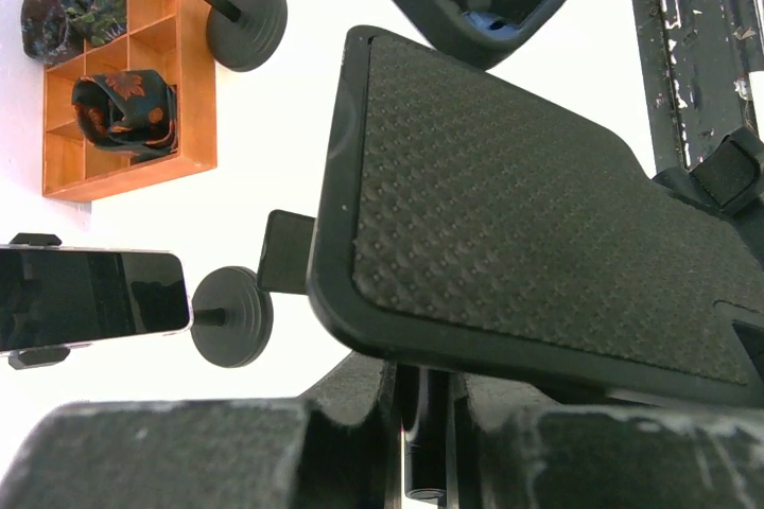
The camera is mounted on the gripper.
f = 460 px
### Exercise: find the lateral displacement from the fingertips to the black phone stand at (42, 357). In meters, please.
Around 0.262 meters left.

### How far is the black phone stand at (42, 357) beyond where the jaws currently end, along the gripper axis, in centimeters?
About 6.4 centimeters, forward only.

